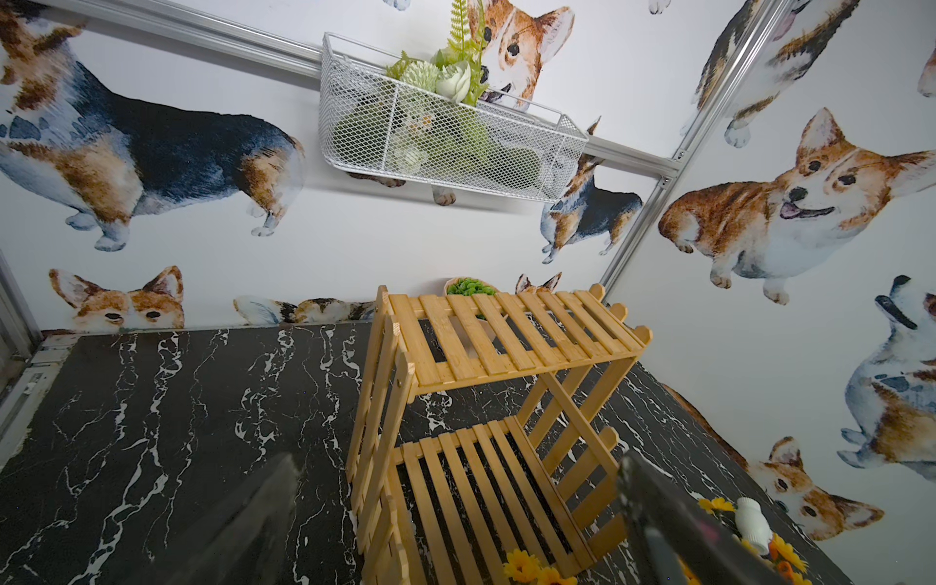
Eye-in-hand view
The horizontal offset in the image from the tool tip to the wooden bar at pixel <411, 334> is 0.04 meters left.
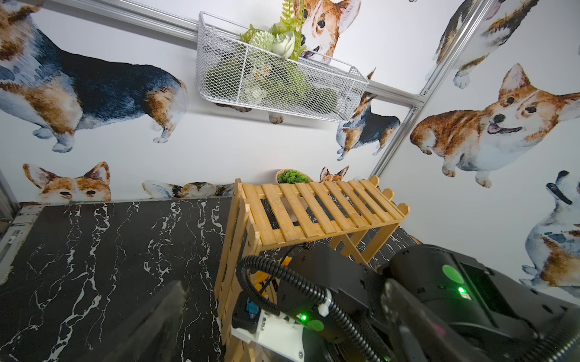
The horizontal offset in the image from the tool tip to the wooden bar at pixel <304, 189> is 0.03 meters right.
